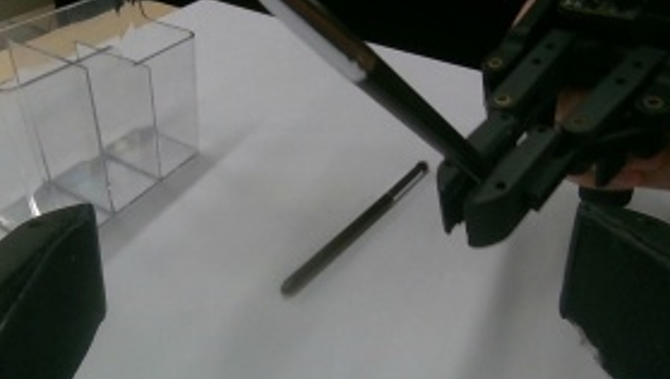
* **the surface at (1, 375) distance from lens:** 2.3 inches
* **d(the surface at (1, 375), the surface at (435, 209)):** 11.6 inches
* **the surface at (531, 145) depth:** 6.7 inches
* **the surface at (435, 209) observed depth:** 13.2 inches
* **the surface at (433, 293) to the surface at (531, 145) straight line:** 5.1 inches
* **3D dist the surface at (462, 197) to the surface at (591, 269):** 3.4 inches
